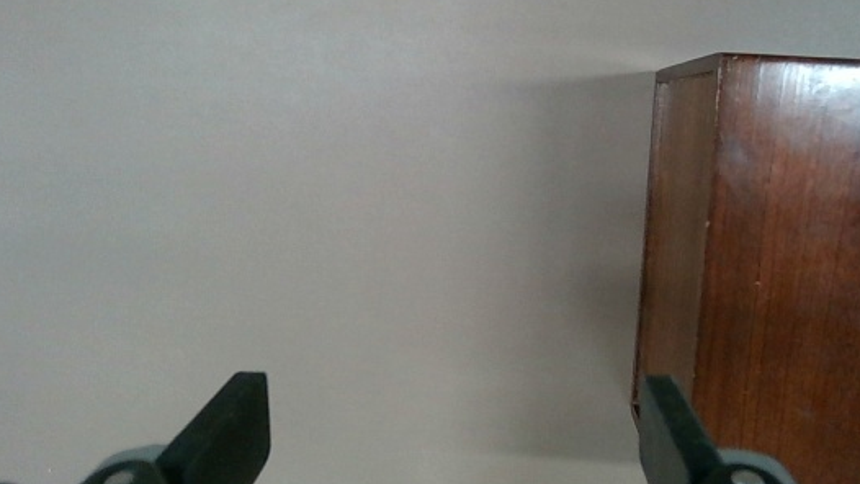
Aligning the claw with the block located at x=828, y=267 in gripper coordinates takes 23.2 cm to the right and 2.5 cm down.
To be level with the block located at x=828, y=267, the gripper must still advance 25.3 cm.
